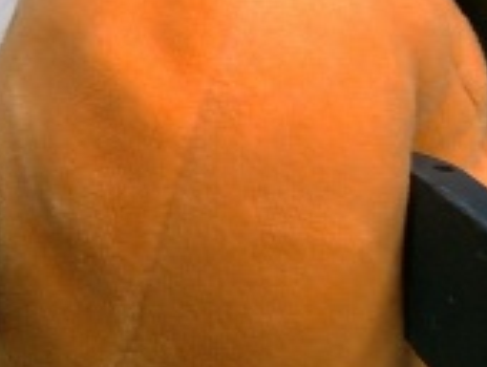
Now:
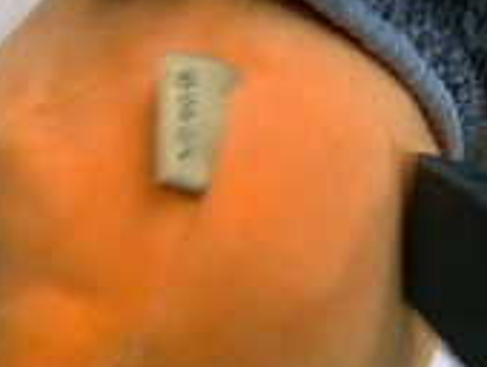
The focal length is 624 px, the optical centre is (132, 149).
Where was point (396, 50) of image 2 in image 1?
moved
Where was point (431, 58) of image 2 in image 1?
moved
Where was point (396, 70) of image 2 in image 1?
moved
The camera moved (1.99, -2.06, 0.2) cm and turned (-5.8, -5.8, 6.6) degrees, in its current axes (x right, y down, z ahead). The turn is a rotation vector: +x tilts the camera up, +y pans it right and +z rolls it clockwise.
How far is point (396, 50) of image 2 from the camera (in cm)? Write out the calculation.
In image 1: it moved, so can't triangulate
Depth ≈ 10.6 cm
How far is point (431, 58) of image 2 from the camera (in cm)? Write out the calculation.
In image 1: it moved, so can't triangulate
Depth ≈ 11.8 cm
